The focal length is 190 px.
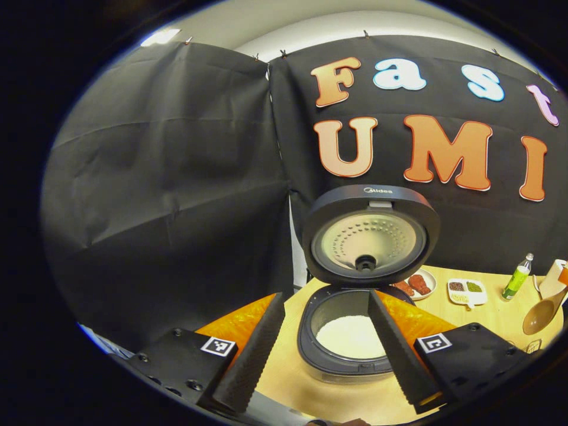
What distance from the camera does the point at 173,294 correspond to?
0.598m

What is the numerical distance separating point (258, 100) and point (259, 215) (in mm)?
751

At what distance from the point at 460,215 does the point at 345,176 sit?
1.771 ft

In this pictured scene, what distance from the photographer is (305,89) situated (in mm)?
836

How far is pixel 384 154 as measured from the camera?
0.639m

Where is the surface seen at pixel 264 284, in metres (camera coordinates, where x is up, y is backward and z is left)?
(-0.526, -1.161, 0.143)

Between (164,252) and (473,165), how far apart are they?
115.6 centimetres

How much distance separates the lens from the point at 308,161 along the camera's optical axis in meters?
1.010

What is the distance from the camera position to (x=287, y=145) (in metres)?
1.036

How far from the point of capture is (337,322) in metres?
0.370

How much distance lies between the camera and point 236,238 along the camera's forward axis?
879 millimetres

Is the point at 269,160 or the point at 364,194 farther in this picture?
the point at 269,160

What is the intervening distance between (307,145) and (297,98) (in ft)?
1.139

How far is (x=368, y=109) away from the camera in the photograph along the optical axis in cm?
63.6

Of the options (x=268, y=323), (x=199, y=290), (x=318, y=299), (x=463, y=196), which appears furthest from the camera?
(x=199, y=290)

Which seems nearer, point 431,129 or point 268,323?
point 268,323

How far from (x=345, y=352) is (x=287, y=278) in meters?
1.115

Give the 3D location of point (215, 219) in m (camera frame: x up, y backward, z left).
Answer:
(-0.031, -0.752, 0.286)

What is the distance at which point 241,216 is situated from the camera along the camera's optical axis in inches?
34.43

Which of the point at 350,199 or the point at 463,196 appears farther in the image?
the point at 463,196

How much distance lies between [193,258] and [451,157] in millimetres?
1072

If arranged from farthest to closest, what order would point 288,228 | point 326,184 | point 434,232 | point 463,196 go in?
point 288,228 > point 326,184 > point 463,196 > point 434,232

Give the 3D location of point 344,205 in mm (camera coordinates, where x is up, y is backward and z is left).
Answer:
(12, -241, -79)
